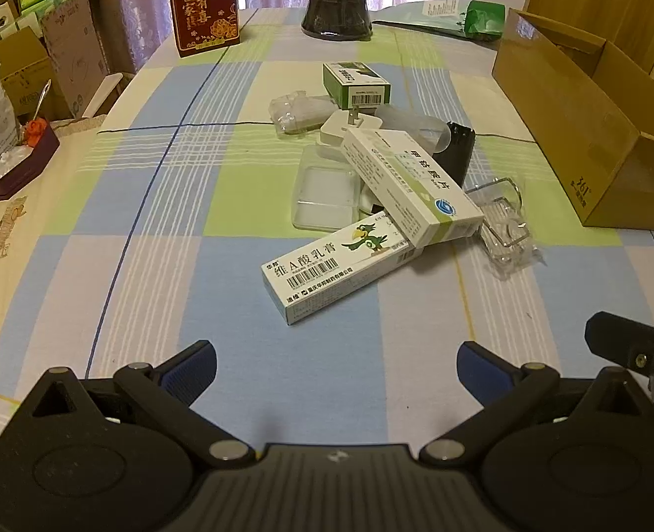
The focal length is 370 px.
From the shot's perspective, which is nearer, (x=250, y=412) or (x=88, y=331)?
(x=250, y=412)

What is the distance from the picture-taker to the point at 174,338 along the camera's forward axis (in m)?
0.25

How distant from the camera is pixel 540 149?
0.40m

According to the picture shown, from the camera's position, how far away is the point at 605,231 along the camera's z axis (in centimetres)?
32.3

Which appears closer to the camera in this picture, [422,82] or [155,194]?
[155,194]

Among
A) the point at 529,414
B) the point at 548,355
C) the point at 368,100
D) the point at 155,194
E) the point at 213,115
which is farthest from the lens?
the point at 213,115

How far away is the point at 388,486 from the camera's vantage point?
52 mm

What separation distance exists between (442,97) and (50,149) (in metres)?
0.97

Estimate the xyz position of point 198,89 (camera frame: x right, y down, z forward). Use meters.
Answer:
(-0.178, -0.240, 0.444)

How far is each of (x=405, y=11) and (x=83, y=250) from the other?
70.0 cm

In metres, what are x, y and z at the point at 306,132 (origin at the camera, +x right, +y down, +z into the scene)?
(-0.023, -0.148, 0.392)

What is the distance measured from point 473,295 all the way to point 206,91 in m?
0.41

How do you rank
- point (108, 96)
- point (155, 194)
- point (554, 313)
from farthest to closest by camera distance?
point (108, 96) → point (155, 194) → point (554, 313)

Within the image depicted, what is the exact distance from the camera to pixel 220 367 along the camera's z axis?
240 millimetres

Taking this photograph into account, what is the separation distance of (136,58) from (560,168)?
1.79 meters

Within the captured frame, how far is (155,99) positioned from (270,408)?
0.43m

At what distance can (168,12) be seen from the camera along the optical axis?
1230 mm

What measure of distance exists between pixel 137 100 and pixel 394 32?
462 mm

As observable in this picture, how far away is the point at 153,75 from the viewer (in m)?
0.47

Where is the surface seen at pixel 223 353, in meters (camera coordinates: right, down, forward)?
(-0.073, 0.061, 0.247)

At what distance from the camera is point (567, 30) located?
1.337 ft

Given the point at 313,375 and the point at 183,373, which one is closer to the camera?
the point at 183,373

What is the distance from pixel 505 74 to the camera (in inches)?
18.07
